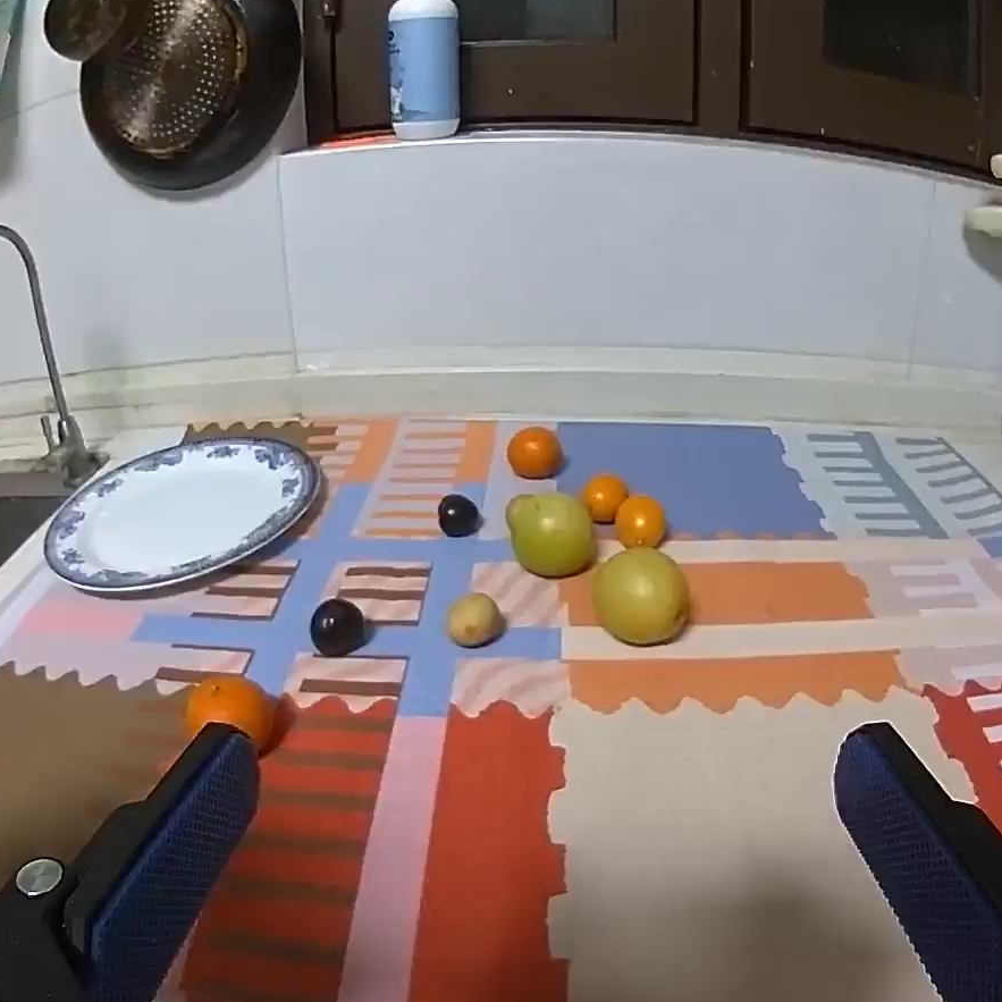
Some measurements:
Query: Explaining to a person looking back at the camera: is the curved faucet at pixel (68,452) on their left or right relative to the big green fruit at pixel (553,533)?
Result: right
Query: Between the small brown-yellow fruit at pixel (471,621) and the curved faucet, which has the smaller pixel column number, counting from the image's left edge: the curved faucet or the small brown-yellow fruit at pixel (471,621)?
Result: the curved faucet
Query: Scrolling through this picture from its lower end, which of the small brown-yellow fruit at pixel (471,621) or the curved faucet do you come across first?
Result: the small brown-yellow fruit
